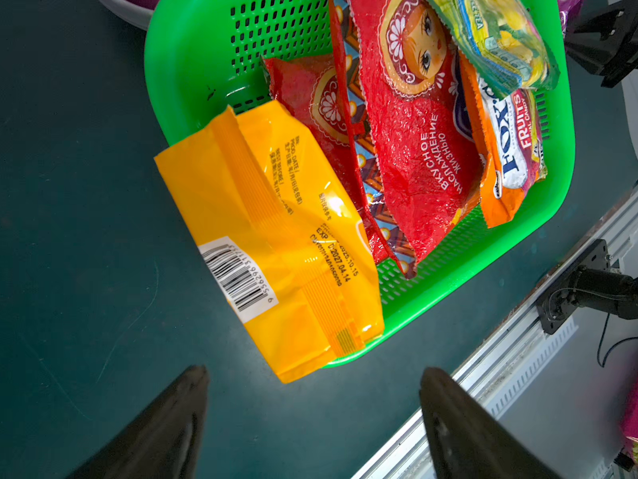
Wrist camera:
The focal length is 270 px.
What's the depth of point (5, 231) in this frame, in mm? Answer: It's roughly 198 mm from the lens.
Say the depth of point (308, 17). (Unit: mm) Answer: The camera is 211 mm from point (308, 17).
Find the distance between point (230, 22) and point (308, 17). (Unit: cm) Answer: Estimated: 6.8 cm.
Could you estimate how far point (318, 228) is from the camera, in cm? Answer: Roughly 13.3 cm from the viewpoint.
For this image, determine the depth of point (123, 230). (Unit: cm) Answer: 22.6 cm or so.
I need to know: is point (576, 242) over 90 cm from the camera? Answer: No
